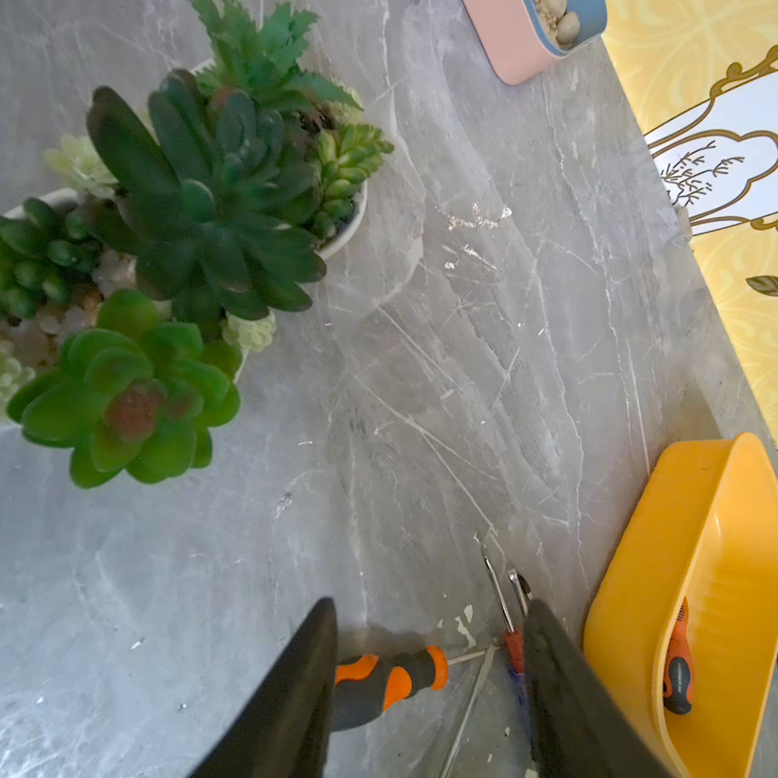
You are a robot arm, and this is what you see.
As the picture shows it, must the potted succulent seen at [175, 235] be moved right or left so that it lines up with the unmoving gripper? right
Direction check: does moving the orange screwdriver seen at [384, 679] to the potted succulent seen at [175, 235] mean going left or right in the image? left
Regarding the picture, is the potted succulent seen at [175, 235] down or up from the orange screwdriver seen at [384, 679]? up
